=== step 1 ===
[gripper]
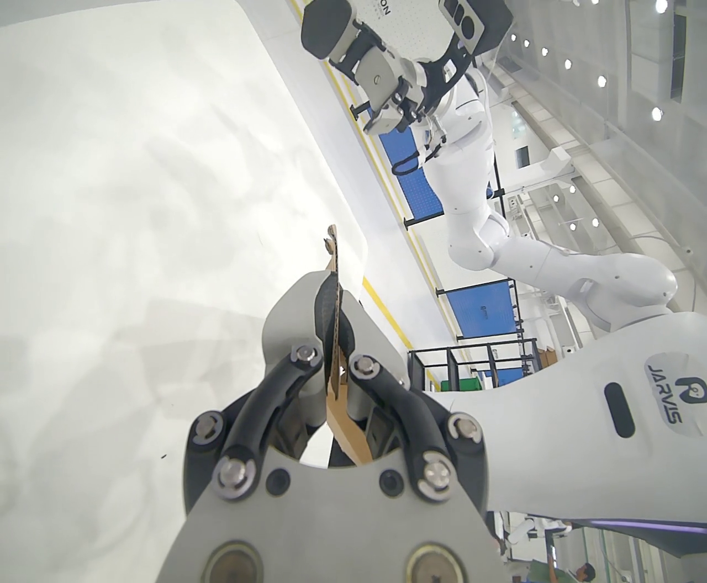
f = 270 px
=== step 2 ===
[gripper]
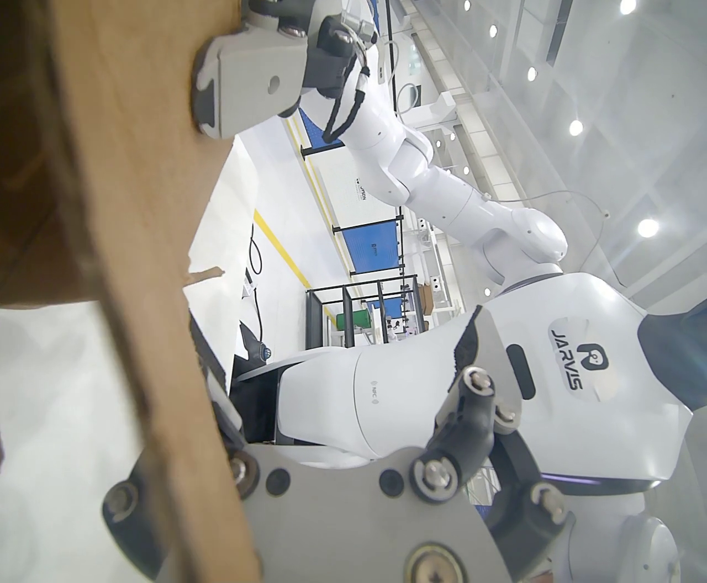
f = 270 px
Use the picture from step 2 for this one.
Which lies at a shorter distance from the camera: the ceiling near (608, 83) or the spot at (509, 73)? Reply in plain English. Measured from the camera, the closer of the ceiling near (608, 83) and the spot at (509, 73) is the ceiling near (608, 83).
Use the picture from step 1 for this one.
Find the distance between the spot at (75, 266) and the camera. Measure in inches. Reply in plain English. In camera coordinates, the spot at (75, 266) has a depth of 7.7 inches.
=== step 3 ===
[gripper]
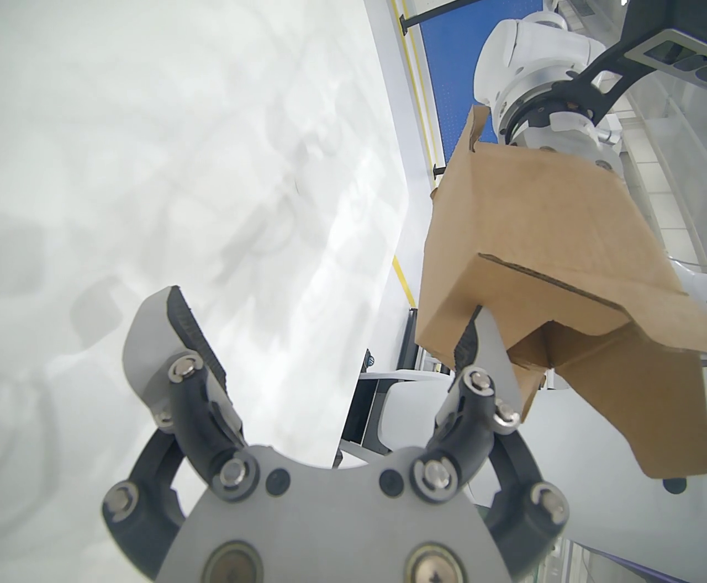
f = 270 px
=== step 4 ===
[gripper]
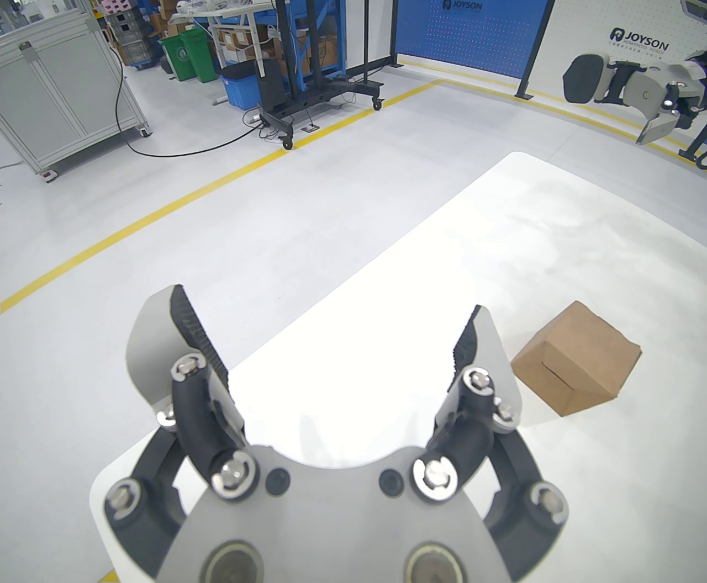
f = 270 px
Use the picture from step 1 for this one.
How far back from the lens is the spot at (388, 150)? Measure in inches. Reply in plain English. The spot at (388, 150) lies at roughly 108.2 inches from the camera.
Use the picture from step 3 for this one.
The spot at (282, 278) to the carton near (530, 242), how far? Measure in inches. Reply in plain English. The 3D distance between the spot at (282, 278) and the carton near (530, 242) comes to 8.5 inches.
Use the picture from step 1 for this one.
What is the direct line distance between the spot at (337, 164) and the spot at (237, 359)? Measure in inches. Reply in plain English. The Euclidean distance from the spot at (337, 164) to the spot at (237, 359) measures 83.8 inches.
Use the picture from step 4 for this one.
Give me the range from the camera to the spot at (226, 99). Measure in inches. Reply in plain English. Seen from the camera, the spot at (226, 99) lies at a depth of 104.4 inches.
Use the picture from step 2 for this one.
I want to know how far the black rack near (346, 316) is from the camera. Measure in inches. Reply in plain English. Seen from the camera, the black rack near (346, 316) lies at a depth of 97.3 inches.
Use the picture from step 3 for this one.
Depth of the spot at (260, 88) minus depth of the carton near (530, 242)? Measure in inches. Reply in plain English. Compared with the carton near (530, 242), the spot at (260, 88) is farther from the lens by 5.1 inches.
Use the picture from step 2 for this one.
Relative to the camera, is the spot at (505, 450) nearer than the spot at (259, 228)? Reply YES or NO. YES.
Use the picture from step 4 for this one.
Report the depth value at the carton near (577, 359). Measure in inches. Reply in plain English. Looking through the camera, the carton near (577, 359) is about 9.9 inches away.
